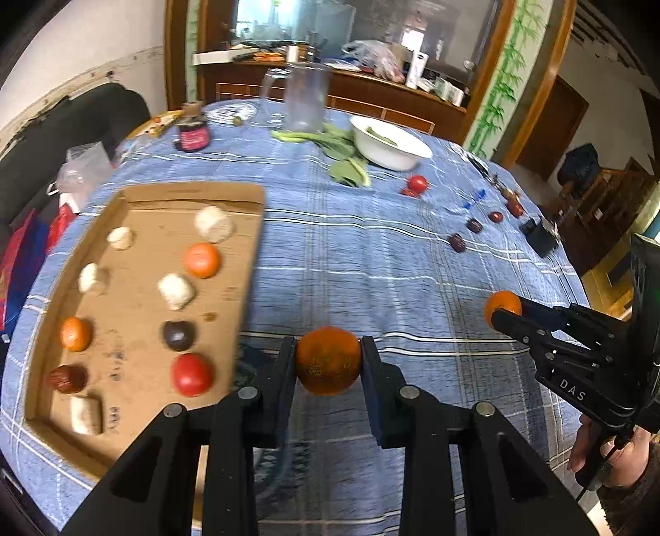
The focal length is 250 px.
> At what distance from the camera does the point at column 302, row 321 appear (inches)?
8.4 inches or so.
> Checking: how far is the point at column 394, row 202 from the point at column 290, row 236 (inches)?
Approximately 6.3 inches.
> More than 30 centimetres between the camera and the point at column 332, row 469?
no
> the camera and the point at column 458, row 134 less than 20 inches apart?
no
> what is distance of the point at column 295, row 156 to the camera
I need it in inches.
Maybe 14.7 inches.
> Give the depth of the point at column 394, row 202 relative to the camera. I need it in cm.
The point at column 394, row 202 sits about 33.7 centimetres away.
